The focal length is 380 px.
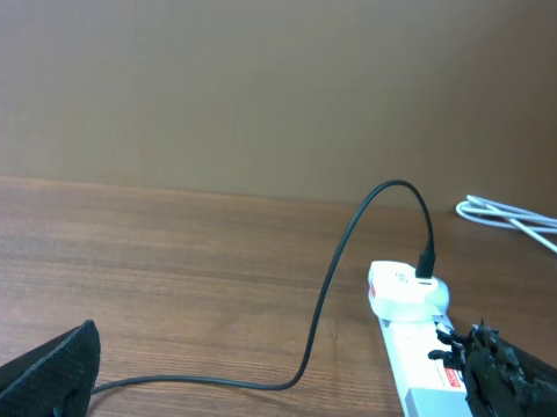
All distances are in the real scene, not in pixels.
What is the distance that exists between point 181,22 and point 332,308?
1.429 ft

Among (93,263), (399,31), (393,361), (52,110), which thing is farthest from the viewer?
(52,110)

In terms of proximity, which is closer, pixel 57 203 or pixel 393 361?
pixel 393 361

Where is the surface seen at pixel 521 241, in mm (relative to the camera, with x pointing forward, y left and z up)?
(574, -376, -51)

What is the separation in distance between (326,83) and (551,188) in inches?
16.73

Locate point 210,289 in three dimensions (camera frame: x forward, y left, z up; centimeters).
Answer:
(40.5, 7.3, -8.7)

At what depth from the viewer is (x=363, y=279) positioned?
44.7 centimetres

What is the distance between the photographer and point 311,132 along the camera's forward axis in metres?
0.594

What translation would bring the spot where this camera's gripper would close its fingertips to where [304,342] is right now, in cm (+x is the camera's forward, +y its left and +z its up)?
(25.2, -2.4, -8.9)

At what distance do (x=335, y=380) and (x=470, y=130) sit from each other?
1.515 feet

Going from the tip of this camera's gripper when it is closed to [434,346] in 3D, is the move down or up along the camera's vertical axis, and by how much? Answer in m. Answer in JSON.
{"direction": "down", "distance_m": 0.084}

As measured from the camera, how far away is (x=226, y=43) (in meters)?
0.539

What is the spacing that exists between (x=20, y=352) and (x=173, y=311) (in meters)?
0.127

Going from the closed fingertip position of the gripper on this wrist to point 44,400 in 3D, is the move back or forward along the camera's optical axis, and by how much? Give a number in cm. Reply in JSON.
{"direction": "back", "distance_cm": 2.0}

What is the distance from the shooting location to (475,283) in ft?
1.513

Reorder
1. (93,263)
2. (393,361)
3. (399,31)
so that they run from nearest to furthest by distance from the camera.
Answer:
(393,361) < (93,263) < (399,31)

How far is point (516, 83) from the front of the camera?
0.556 metres

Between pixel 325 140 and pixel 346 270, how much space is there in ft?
0.755

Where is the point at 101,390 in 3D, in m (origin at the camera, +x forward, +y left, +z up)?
(0.283, 0.134, -0.138)

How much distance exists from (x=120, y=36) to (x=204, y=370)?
47.3cm

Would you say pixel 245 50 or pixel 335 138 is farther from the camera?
pixel 335 138

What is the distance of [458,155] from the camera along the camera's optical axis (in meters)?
0.607

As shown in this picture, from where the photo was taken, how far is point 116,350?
32.0cm

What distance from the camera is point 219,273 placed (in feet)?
1.414

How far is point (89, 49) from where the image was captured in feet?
1.788

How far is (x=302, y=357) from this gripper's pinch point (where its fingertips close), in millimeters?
256

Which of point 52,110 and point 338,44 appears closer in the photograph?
point 338,44
